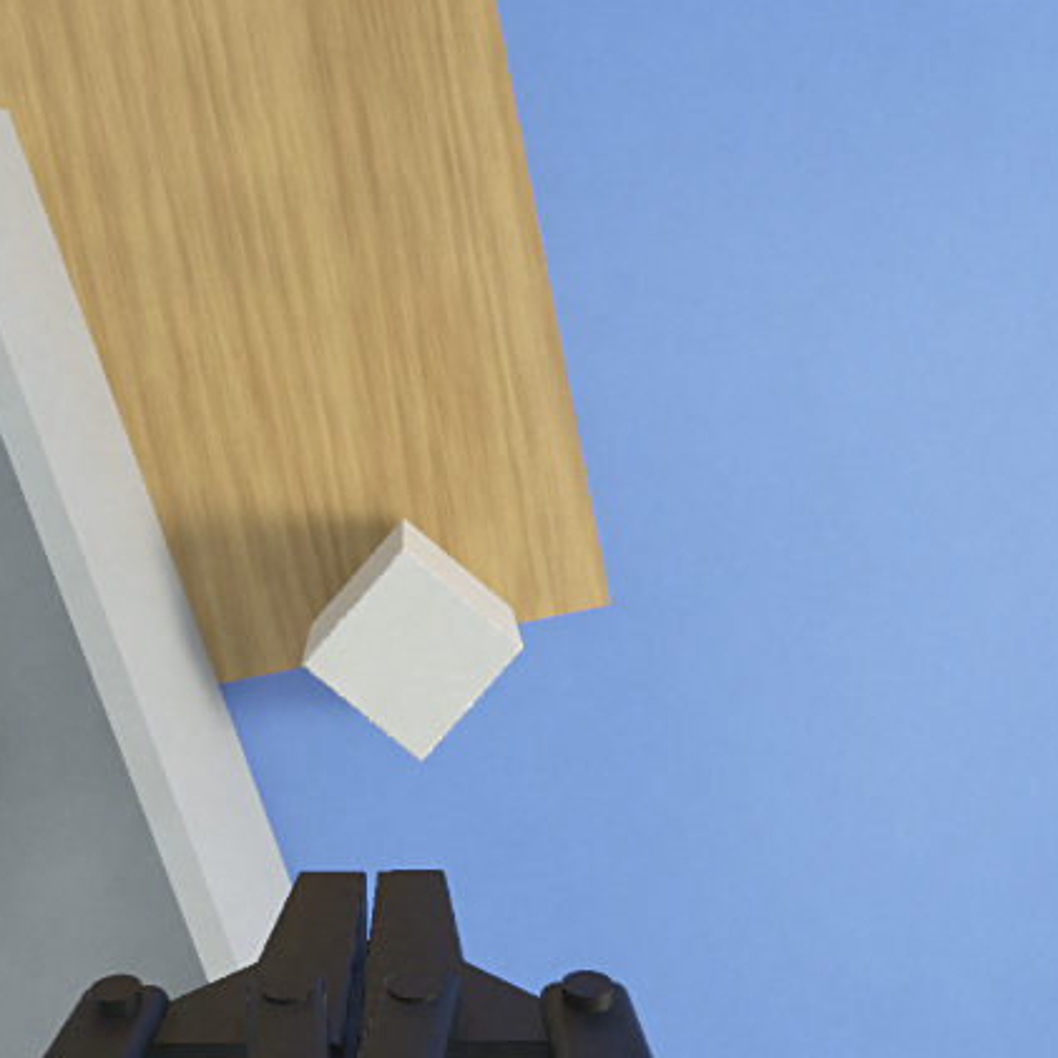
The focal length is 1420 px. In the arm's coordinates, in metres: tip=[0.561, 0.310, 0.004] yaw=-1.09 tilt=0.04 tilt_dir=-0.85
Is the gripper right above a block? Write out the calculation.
Block: at (413, 639)
Where the gripper would land: (384, 679)
Gap right in the image: about 0.005 m
Gap up in the image: about 0.008 m
Image right, in the arm's axes = (cos(yaw), sin(yaw)) = (cos(-1.09), sin(-1.09)) = (0.462, -0.887)
Image up, in the arm's axes = (-sin(yaw), cos(yaw)) = (0.887, 0.462)
Move = gap right * image right + gap up * image up = 0.005 * (0.462, -0.887) + 0.008 * (0.887, 0.462) = (0.009, -0.001) m
Goal = tip + move = (0.561, 0.310) + (0.009, -0.001) = (0.570, 0.309) m
Distance to move = sqrt(0.009^2 + (-0.001)^2) = 0.009 m
Lined up (within 0.02 m)? 0.009 < 0.02, so yes
